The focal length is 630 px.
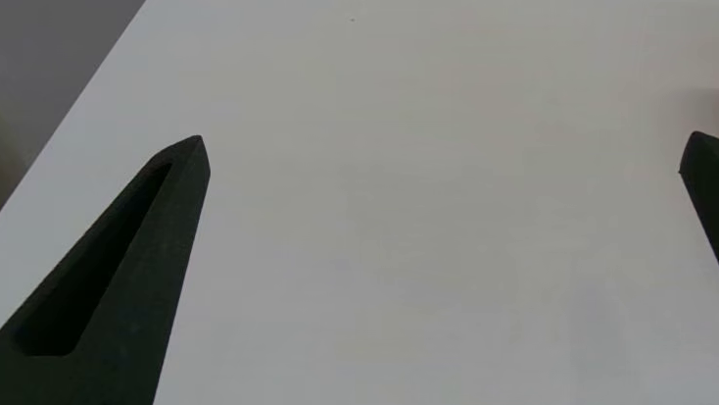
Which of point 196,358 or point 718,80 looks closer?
point 196,358

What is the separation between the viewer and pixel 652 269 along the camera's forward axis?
1.106ft

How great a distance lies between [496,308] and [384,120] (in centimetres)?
15.9

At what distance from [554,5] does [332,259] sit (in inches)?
12.76

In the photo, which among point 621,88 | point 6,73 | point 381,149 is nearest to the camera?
point 381,149

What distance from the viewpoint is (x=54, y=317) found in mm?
83

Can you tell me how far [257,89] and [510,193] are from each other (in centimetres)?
19.2

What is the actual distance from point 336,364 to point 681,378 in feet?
0.543

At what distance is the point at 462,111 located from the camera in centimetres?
43.0

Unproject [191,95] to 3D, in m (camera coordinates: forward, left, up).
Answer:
(0.445, 0.115, 0.074)

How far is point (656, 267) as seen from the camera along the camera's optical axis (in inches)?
13.31

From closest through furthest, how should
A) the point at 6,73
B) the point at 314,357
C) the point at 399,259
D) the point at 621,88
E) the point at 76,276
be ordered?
1. the point at 76,276
2. the point at 314,357
3. the point at 399,259
4. the point at 621,88
5. the point at 6,73

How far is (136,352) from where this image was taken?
8.7 centimetres

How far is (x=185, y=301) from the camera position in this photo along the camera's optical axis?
0.328 m

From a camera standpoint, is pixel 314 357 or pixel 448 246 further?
pixel 448 246

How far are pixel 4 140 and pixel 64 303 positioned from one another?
44.42 inches

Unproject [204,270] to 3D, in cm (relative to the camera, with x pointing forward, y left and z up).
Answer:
(34.3, 8.1, -3.6)

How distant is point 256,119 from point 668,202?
0.880ft

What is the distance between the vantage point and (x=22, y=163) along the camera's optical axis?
1.110 meters

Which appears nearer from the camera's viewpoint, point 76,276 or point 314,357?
point 76,276

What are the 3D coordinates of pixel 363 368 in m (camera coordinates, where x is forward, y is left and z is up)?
(0.302, -0.003, -0.078)

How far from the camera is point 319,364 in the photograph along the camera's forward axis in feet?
0.999

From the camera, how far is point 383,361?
30.4cm
